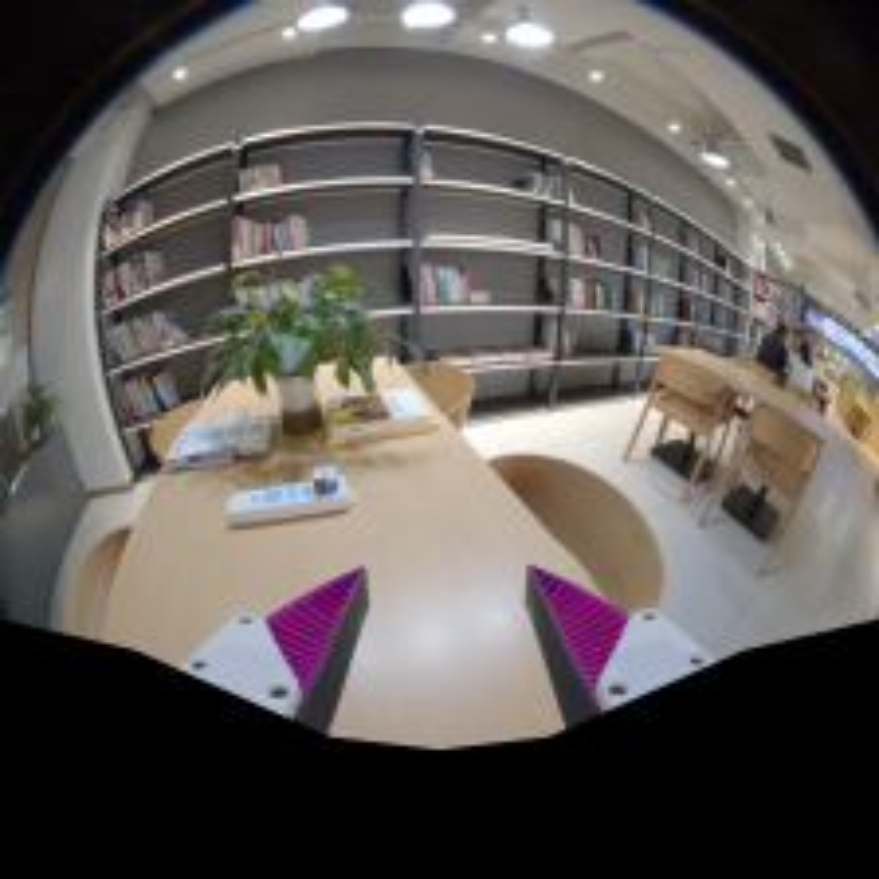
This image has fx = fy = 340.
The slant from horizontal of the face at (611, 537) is 69°.
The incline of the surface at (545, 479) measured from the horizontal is 67°.
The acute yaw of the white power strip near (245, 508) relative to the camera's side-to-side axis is 18°.
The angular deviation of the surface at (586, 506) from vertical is 23°.
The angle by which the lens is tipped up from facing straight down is 60°.
